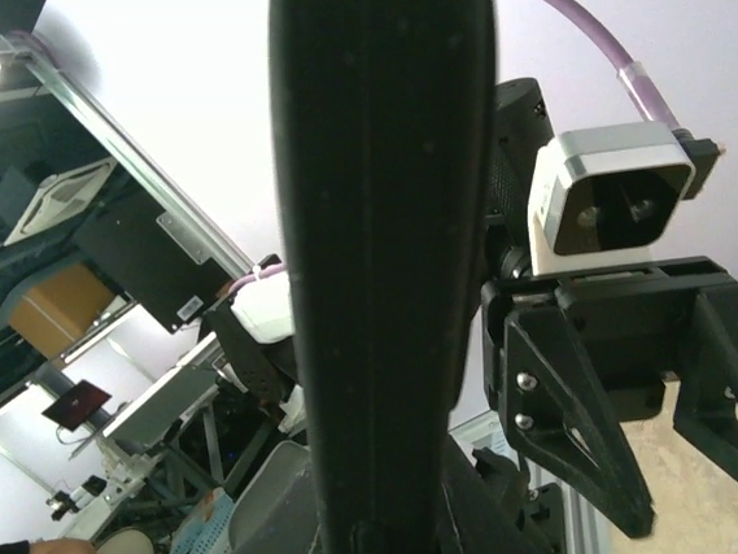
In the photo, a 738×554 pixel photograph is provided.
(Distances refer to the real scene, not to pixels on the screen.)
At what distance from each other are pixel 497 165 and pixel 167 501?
363.5 cm

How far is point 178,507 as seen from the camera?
3.276 meters

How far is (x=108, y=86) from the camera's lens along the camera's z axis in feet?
2.555

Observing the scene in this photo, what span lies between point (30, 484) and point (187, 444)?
0.947 m

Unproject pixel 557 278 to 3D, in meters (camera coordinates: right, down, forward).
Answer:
(0.079, 0.001, 0.210)

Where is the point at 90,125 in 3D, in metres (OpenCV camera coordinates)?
(-0.433, -0.236, 0.800)

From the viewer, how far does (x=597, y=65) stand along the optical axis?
0.590 metres

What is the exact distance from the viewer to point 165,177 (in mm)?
827

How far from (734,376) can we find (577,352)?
0.178ft

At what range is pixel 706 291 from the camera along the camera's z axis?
0.617ft

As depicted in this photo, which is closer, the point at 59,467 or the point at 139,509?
the point at 139,509

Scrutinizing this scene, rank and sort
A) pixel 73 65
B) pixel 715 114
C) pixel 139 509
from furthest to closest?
pixel 139 509
pixel 73 65
pixel 715 114

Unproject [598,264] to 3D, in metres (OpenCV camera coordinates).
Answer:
(0.096, -0.005, 0.210)

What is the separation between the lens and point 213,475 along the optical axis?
3.487 meters

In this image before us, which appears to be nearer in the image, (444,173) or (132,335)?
(444,173)

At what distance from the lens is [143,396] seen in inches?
35.72

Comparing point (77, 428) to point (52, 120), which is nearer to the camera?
point (77, 428)

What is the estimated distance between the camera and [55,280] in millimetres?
4150

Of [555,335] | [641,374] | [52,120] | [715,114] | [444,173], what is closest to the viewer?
[444,173]

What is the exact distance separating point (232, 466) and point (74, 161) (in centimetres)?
255.5

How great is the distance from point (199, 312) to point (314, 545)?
36.19 inches

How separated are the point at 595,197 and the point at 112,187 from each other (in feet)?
15.388

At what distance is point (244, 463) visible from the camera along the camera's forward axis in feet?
11.290
